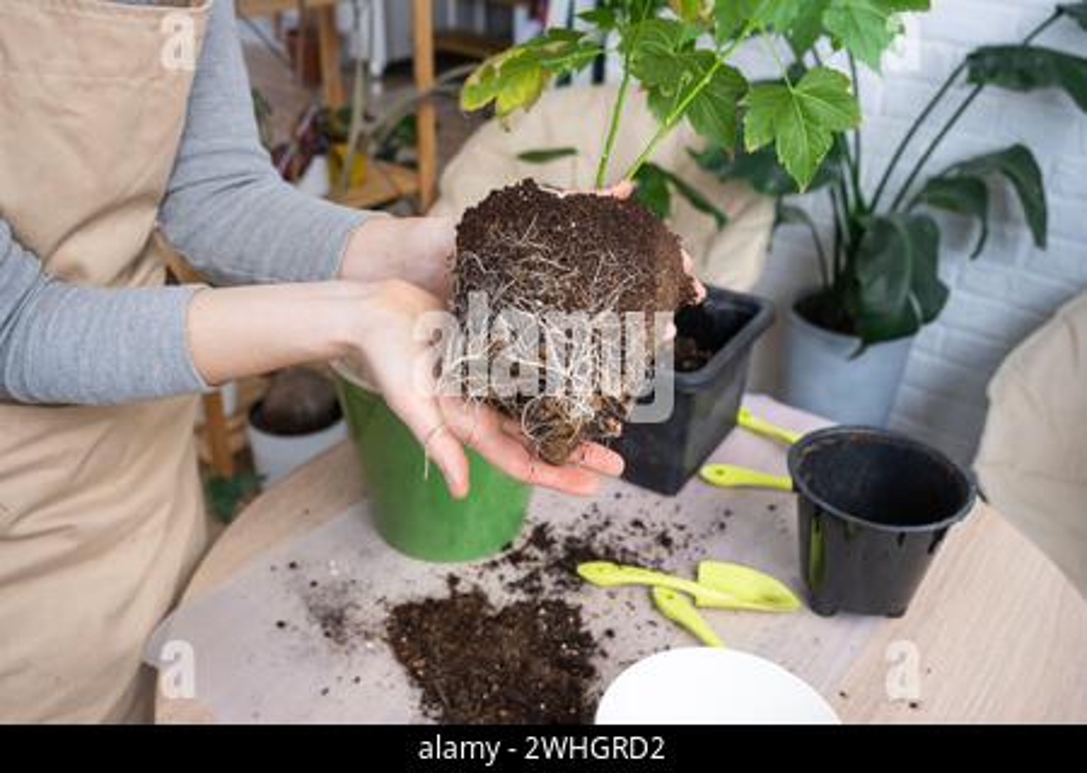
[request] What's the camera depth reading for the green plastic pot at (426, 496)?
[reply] 106.6cm
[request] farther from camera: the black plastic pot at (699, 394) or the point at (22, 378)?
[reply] the black plastic pot at (699, 394)
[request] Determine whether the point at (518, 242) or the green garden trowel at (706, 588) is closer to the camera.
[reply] the point at (518, 242)
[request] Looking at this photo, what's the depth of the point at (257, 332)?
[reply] 91.4cm
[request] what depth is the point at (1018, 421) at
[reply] 148.3cm
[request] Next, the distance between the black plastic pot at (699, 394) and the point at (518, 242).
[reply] 27.2cm
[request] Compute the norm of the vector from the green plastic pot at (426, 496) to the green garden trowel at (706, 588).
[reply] 22.4cm
